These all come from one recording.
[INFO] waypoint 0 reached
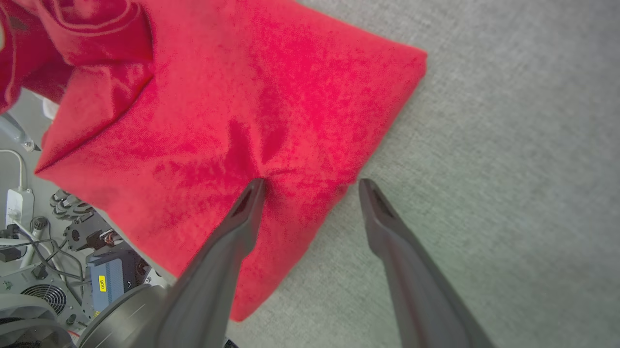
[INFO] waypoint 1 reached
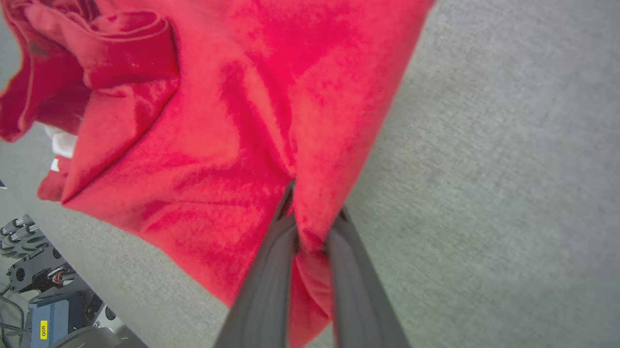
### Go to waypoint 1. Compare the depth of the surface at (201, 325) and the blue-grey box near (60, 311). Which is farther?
blue-grey box near (60, 311)

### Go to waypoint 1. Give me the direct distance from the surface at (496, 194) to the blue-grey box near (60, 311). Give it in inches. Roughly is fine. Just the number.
24

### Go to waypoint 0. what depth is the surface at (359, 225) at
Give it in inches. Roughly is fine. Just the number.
5

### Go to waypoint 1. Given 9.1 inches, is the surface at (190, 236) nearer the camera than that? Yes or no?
Yes

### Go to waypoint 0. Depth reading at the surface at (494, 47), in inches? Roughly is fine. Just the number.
4

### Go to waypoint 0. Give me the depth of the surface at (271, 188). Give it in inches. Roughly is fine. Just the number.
5

